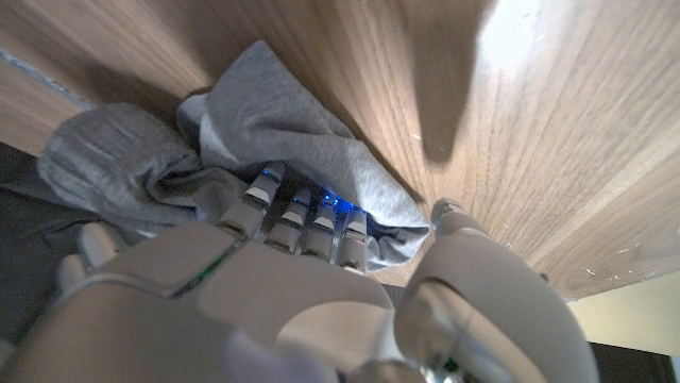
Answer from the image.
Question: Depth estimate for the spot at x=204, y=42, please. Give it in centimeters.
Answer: 11.1 centimeters

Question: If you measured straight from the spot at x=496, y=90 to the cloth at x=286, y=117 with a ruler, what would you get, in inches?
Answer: 3.8 inches

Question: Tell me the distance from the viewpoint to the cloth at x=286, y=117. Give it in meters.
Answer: 0.118 meters

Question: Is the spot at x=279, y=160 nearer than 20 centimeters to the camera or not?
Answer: yes

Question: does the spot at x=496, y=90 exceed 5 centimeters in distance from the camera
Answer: yes

